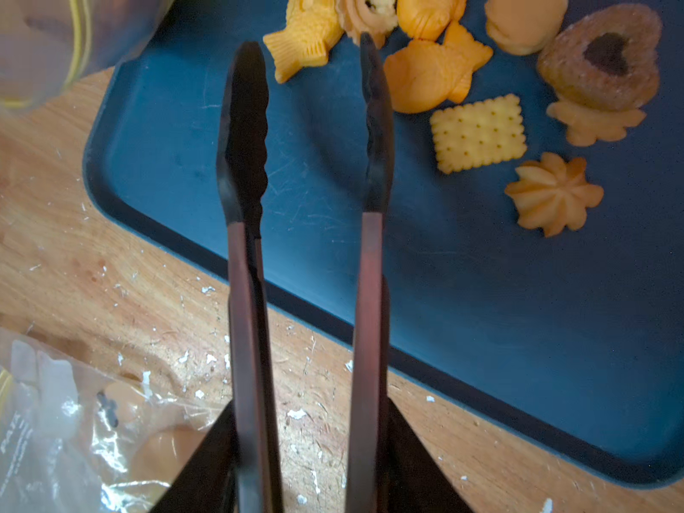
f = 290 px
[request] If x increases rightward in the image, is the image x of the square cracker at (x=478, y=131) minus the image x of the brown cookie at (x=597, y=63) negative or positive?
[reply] negative
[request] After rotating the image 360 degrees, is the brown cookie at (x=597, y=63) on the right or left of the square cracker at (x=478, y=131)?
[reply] right
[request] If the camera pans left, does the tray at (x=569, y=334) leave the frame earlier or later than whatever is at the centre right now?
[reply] earlier
